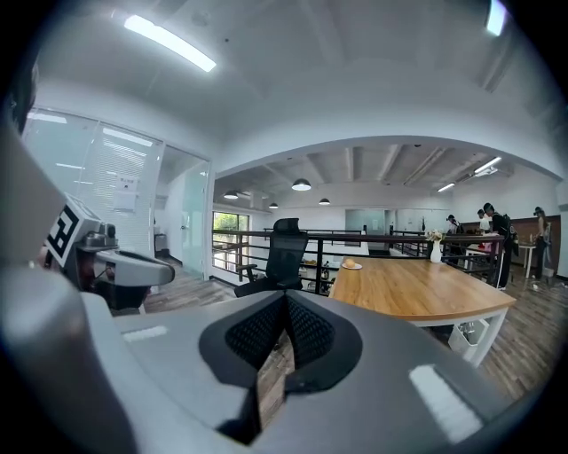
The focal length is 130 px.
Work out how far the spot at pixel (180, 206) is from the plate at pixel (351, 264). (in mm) Close to 3953 mm.
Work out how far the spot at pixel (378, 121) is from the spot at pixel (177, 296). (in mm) Close to 3632 mm.
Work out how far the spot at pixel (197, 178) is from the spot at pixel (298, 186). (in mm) Close to 2430 mm.
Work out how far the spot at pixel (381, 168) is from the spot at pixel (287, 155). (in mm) Close to 4827 mm.
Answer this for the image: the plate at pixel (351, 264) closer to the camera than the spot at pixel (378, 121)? yes
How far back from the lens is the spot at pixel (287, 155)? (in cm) Close to 187 cm.
